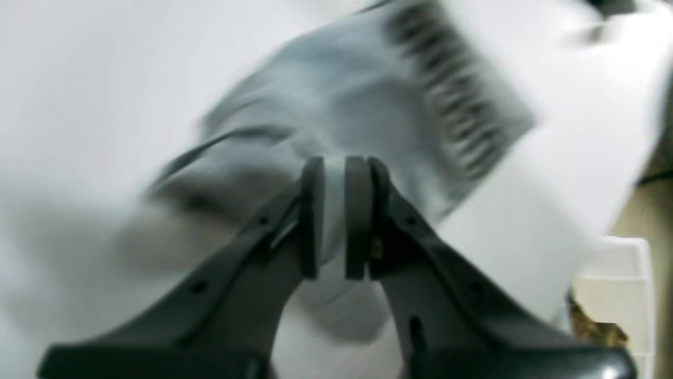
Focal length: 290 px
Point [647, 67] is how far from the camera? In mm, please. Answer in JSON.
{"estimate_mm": 325}
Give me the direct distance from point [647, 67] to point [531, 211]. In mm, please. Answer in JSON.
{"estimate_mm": 258}
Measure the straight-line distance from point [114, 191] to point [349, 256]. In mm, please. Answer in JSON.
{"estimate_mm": 183}
